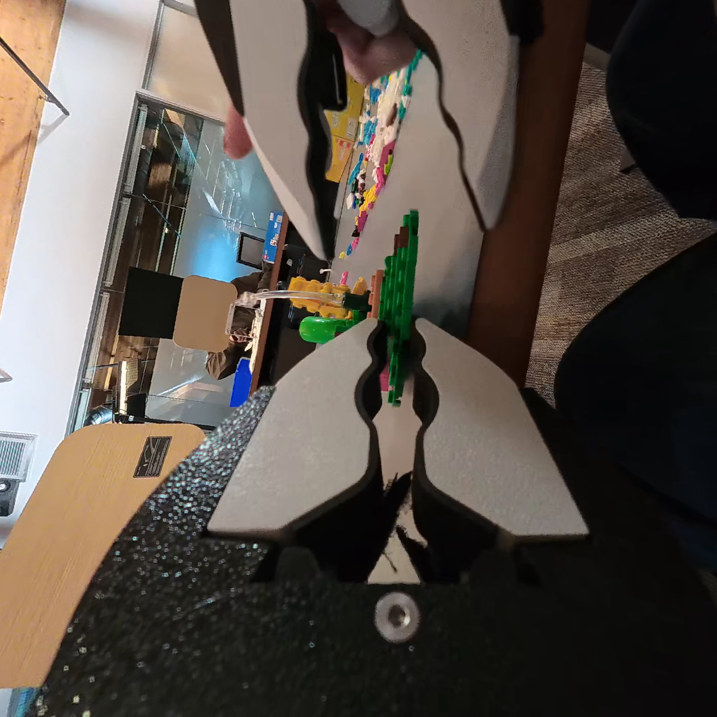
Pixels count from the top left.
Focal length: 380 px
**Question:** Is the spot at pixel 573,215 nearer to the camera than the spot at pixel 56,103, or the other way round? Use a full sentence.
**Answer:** Out of the spot at pixel 56,103 and the spot at pixel 573,215, closest to the camera is the spot at pixel 573,215.

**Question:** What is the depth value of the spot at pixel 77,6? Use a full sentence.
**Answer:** The camera depth at the spot at pixel 77,6 is 3.61 m.

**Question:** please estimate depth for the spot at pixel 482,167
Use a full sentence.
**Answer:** From where the picture was taken, the spot at pixel 482,167 is about 0.12 m away.

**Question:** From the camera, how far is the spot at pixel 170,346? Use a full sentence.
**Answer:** From where the picture was taken, the spot at pixel 170,346 is about 4.03 m away.

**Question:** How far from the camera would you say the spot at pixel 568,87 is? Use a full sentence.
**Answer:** From the lens, the spot at pixel 568,87 is about 0.15 m away.

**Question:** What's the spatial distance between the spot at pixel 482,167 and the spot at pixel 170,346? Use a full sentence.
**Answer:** The actual distance between the spot at pixel 482,167 and the spot at pixel 170,346 is close to 4.34 m.

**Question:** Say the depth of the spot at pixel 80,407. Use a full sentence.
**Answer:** The spot at pixel 80,407 has a depth from the camera of 3.88 m.

